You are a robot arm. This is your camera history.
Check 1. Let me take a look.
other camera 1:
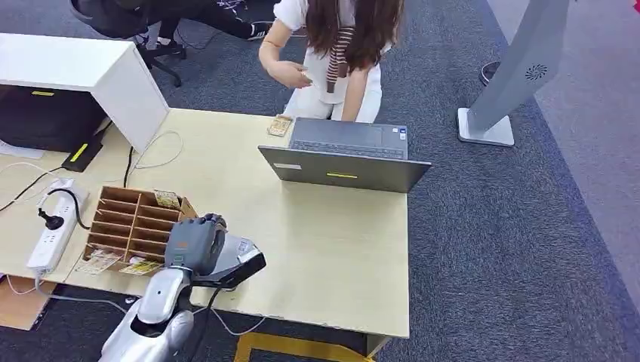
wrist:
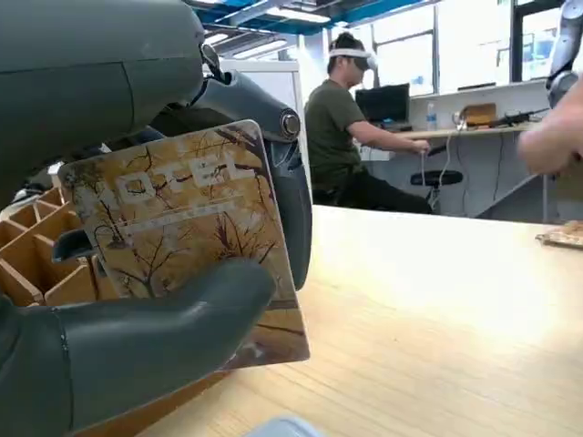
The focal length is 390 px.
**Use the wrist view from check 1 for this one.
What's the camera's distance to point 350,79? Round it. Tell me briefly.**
Point 350,79 sits about 1.9 meters away.

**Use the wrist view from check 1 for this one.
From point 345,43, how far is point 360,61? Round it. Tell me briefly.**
~0.1 meters

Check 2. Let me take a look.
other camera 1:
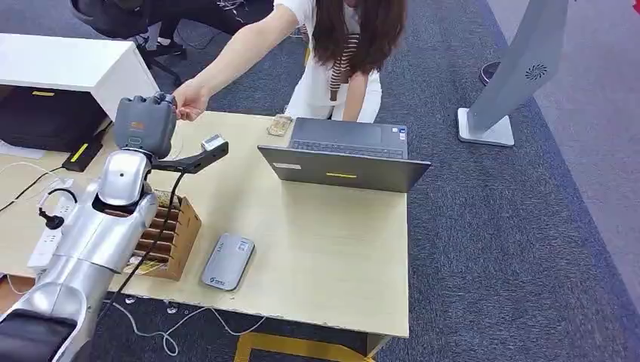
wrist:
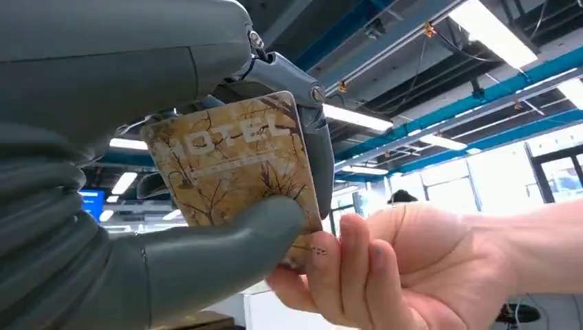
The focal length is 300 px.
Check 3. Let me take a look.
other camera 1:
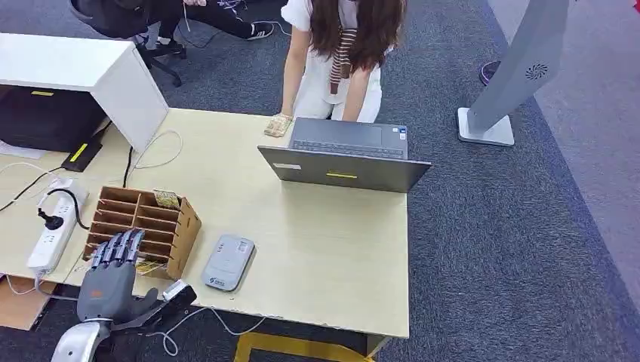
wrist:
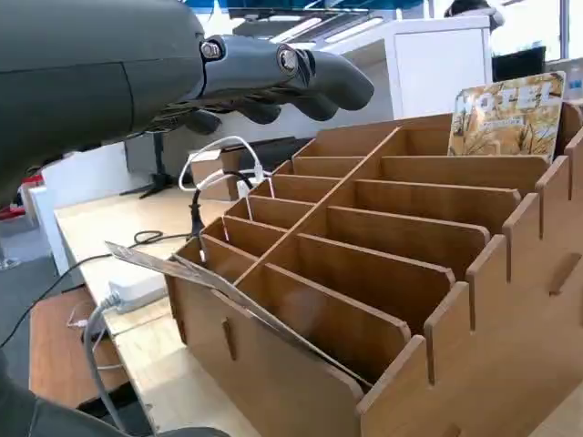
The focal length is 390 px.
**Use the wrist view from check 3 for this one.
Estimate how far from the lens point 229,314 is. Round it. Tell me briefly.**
0.2 meters.

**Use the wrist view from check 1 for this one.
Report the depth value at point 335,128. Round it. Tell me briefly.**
1.8 meters from the camera.

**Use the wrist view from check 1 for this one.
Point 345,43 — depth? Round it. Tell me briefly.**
Approximately 1.8 meters.

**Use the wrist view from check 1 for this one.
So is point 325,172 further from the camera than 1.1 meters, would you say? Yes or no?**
yes

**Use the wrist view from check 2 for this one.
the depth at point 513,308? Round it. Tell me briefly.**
Approximately 1.7 meters.

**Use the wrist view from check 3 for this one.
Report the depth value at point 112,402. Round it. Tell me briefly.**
0.4 meters.

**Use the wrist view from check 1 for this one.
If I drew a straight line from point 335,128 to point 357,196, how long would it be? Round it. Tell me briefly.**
About 0.3 meters apart.

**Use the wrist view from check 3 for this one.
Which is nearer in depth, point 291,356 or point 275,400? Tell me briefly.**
Closer: point 291,356

